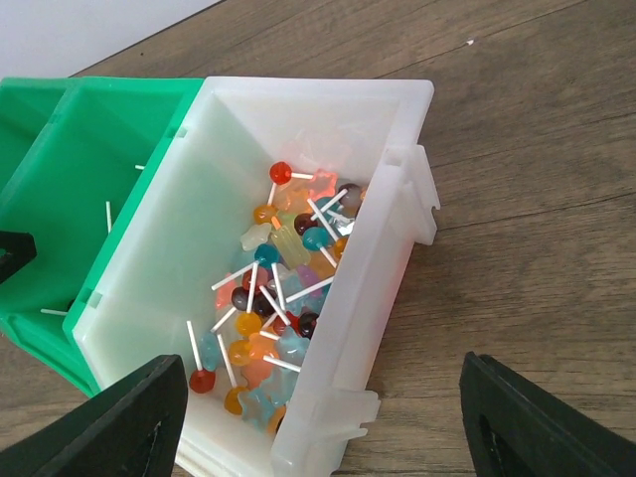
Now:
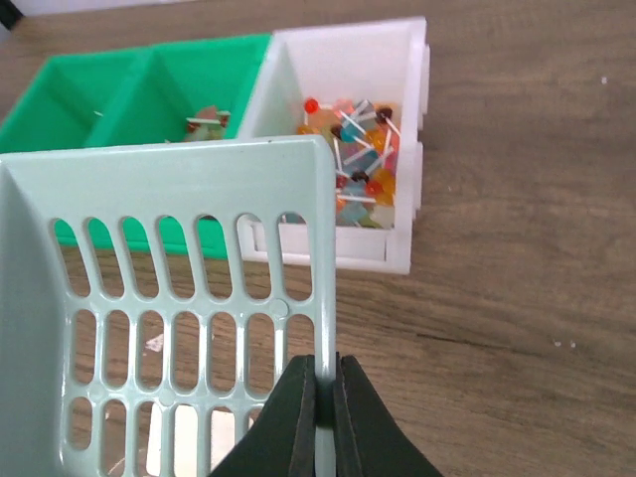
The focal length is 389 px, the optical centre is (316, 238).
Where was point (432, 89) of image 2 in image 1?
hidden
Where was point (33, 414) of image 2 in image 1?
out of view
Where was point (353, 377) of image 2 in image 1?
on the gripper
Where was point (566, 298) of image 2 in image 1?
hidden
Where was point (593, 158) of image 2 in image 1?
[479, 152]
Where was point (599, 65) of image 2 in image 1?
[461, 23]
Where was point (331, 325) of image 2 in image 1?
moved
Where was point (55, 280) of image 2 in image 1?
out of view
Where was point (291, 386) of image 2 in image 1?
on the gripper
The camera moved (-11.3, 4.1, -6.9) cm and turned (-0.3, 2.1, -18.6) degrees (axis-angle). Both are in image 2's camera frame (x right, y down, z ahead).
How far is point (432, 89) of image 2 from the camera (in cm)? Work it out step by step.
In image 1: hidden, so can't triangulate
Depth ≈ 35.2 cm
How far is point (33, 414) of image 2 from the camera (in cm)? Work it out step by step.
In image 1: out of view, so can't triangulate
Depth ≈ 11.0 cm
